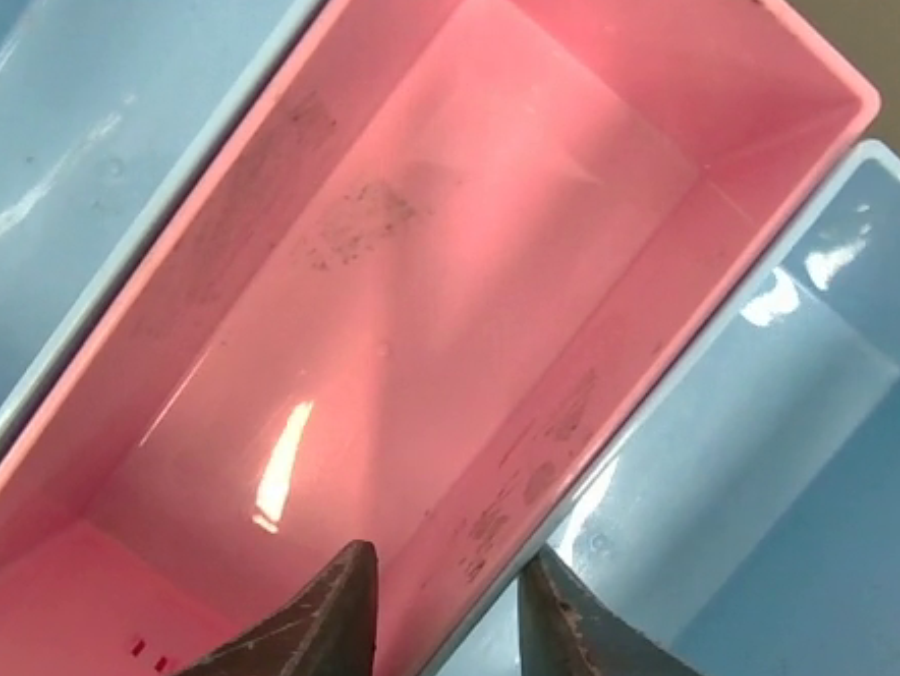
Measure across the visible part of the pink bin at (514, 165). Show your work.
True span ≈ 7.5 cm
Edge pixels: (176, 214), (546, 512)
Span in pixels = √((546 − 176)² + (512 − 214)²) = 475 px
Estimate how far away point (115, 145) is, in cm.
17.7
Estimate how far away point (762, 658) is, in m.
0.19
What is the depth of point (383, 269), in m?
0.19
